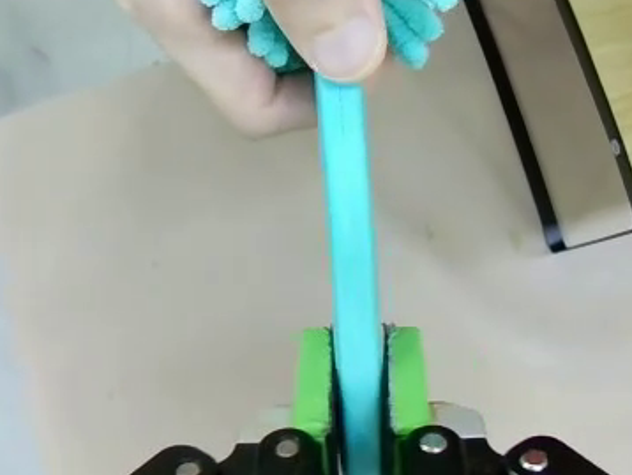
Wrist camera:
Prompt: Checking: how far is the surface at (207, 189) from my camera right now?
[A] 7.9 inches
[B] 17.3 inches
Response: [B] 17.3 inches

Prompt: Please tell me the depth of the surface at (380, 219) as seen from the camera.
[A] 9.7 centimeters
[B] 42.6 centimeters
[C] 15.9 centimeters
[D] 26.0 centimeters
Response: [B] 42.6 centimeters

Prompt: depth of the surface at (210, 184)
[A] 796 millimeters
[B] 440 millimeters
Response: [B] 440 millimeters

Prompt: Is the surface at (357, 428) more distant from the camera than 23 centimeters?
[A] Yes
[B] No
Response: [B] No

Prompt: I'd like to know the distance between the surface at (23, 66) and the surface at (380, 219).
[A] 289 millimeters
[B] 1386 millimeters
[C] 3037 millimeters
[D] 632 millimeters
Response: [B] 1386 millimeters

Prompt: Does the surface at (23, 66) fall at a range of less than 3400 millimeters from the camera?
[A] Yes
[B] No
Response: [A] Yes

